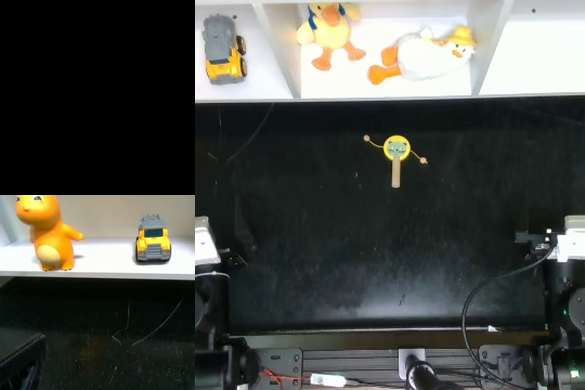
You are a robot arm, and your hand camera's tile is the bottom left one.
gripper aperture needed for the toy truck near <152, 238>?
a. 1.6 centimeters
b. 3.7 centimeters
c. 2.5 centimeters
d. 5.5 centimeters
d
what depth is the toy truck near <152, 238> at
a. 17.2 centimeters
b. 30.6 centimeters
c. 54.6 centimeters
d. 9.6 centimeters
b
